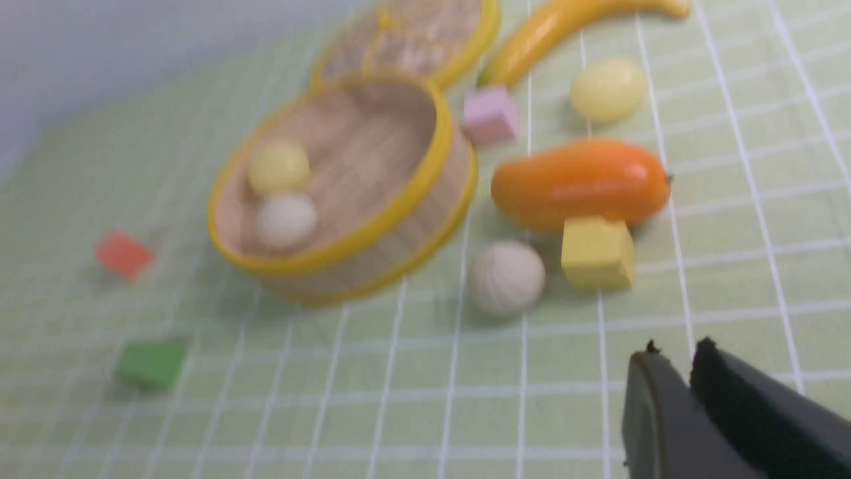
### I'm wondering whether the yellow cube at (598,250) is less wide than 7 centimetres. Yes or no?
yes

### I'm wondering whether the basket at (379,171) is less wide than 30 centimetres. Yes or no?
yes

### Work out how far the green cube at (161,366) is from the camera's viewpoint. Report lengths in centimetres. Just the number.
55.0

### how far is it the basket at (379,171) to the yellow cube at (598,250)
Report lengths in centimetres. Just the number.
24.9

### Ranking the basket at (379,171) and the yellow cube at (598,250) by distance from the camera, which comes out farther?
basket

